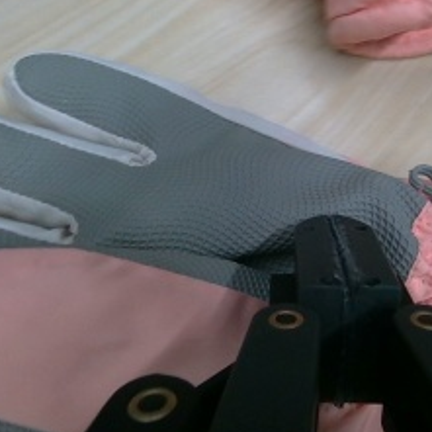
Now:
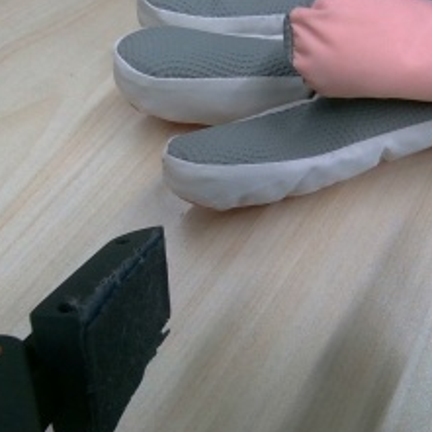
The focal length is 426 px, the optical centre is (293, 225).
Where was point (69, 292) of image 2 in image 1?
on the gripper
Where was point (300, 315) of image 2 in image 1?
out of view
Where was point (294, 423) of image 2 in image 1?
out of view
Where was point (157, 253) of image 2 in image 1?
on the gripper
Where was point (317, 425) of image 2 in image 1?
out of view
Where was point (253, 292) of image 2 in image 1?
out of view
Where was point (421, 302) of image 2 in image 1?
out of view
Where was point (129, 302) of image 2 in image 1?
on the gripper
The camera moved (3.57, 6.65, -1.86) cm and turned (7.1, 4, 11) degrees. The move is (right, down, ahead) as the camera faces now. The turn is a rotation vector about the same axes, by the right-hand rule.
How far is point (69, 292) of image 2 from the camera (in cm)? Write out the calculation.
In image 1: it moves with the camera, so can't triangulate
Depth by eye ≈ 6.5 cm
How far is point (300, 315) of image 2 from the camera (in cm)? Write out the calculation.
In image 1: out of view, so can't triangulate
Depth by eye ≈ 13.0 cm
